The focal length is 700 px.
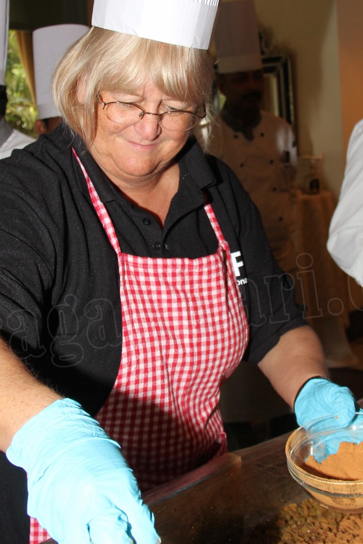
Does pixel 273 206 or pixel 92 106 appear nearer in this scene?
pixel 92 106

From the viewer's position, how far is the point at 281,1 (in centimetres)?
432

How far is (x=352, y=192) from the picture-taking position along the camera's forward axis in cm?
210

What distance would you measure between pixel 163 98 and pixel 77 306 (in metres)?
0.36

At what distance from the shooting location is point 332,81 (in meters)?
4.28

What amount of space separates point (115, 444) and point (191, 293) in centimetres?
53

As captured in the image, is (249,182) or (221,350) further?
(249,182)

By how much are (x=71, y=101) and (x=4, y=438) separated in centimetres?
58

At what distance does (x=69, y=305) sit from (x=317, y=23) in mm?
3612

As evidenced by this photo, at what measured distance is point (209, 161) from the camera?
144 cm

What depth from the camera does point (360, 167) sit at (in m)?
2.12

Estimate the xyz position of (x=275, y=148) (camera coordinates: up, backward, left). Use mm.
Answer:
(707, -3934, -539)

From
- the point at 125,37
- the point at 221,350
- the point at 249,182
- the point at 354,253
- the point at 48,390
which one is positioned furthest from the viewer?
the point at 249,182

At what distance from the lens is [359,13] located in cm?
440

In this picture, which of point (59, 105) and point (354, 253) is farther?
point (354, 253)

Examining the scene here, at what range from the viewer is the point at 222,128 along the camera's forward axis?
3857mm

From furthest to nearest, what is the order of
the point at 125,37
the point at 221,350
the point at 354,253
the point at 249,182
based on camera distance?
the point at 249,182
the point at 354,253
the point at 221,350
the point at 125,37

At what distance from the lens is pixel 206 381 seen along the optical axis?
1329 mm

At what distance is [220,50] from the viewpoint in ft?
12.7

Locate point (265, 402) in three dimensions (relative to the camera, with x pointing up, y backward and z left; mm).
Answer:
(-587, -3189, -382)

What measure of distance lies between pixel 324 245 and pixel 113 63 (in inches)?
132

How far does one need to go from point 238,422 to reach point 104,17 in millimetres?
2509

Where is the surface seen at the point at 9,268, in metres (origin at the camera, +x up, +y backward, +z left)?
(0.01, -1.02, 0.24)
